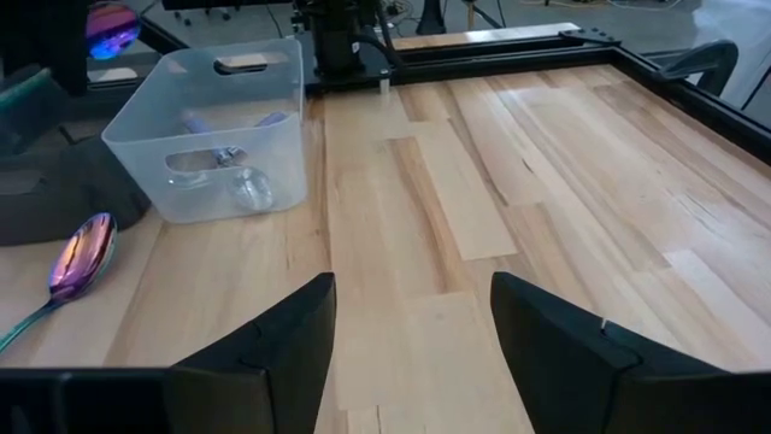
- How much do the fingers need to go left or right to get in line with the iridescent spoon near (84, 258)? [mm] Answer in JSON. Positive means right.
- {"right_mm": -221}
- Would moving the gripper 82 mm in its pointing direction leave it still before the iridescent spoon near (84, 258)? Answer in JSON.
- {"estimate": true}
